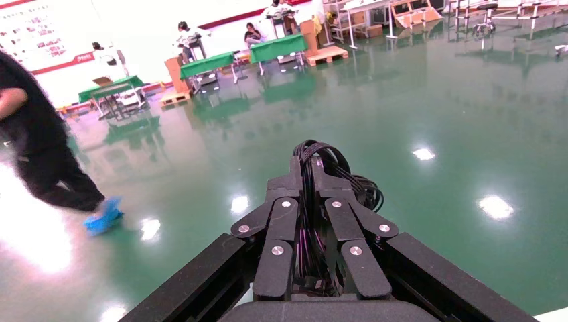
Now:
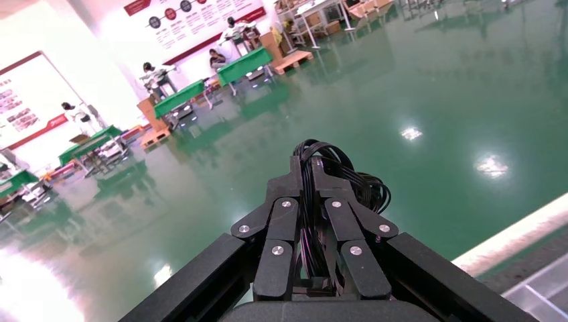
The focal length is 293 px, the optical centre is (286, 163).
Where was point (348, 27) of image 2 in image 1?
[390, 35]
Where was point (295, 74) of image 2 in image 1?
[326, 69]
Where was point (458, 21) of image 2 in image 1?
[503, 56]
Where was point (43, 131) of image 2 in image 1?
[69, 64]
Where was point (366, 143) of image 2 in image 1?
[378, 157]
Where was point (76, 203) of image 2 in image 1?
[85, 142]
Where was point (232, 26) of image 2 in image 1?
[275, 5]
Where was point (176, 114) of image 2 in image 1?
[200, 79]
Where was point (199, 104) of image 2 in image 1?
[224, 75]
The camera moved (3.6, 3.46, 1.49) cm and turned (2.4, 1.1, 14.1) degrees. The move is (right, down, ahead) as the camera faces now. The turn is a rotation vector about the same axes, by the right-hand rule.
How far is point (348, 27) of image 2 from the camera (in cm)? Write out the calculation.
Same point in image 1: (390, 35)
Lens distortion: small
With the camera's turn undone = (390, 35) rotated by (-2.4, -1.1, -14.1) degrees = (350, 30)
Shift in y = 30 - 27 = 3 px, too small to triangulate
Estimated depth: about 724.2 cm
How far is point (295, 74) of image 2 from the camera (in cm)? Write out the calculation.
Same point in image 1: (326, 69)
Lens distortion: small
With the camera's turn undone = (326, 69) rotated by (-2.4, -1.1, -14.1) degrees = (298, 76)
Shift in x = 298 - 295 = 3 px, too small to triangulate
Estimated depth: about 559.9 cm
